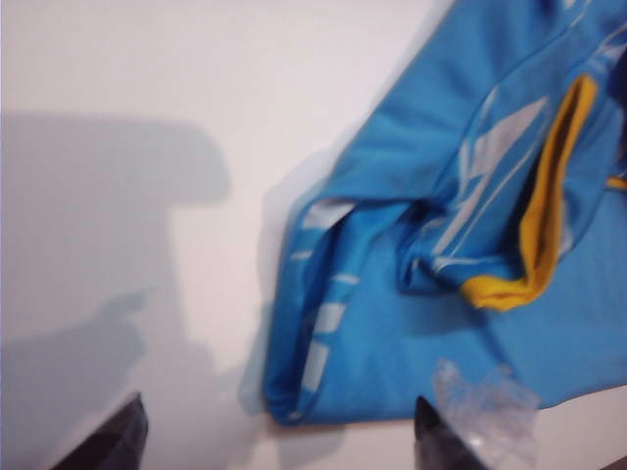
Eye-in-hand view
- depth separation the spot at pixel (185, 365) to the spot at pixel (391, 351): 5 centimeters
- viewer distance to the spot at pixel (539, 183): 23 centimeters
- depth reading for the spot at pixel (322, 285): 17 centimeters
